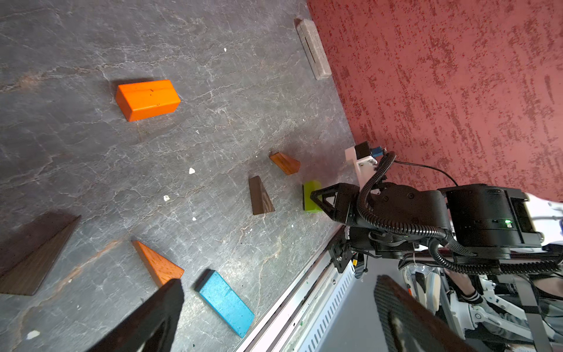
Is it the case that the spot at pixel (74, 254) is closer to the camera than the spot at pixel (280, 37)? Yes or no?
Yes

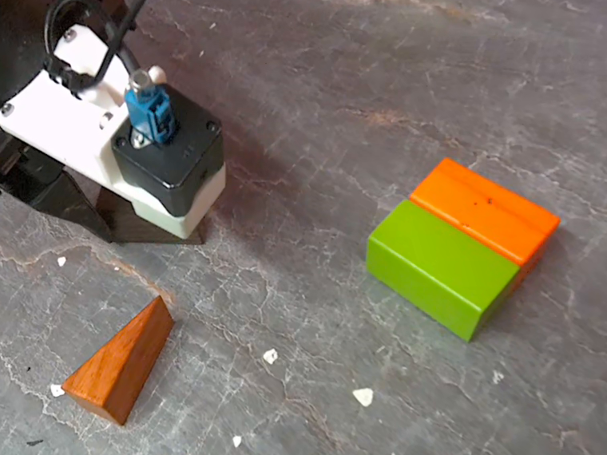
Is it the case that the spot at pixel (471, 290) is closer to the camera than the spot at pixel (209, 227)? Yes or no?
Yes

